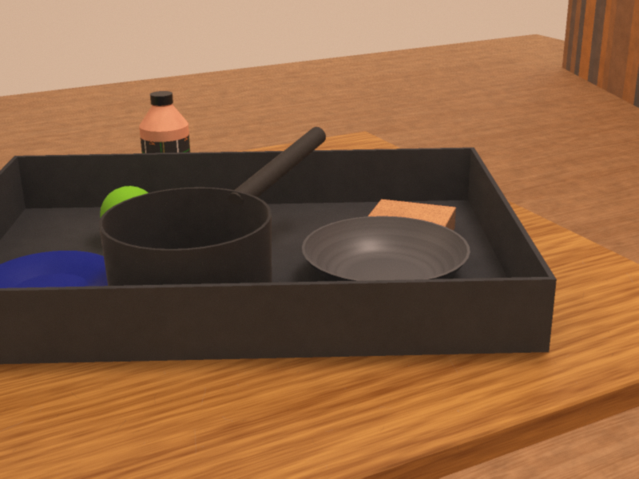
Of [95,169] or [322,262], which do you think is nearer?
[322,262]

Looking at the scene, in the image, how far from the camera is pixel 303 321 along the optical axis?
2.614 ft

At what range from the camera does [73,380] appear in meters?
0.780

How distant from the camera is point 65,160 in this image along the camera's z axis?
114.3cm

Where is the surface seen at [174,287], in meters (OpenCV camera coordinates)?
(-0.129, 0.043, 0.781)

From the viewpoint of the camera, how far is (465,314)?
798 mm

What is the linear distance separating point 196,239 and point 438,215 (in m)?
0.290

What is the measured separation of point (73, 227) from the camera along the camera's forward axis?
3.619 ft

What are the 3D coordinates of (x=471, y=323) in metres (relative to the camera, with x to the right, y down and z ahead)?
(0.139, 0.077, 0.802)

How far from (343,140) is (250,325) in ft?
2.312

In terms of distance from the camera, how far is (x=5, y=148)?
14.008 ft

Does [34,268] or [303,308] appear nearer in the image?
[303,308]

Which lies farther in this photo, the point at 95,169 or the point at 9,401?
the point at 95,169

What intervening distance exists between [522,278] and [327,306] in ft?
0.582

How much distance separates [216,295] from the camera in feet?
2.574

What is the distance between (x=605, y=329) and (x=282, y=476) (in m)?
0.376

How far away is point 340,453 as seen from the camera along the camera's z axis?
0.679 meters
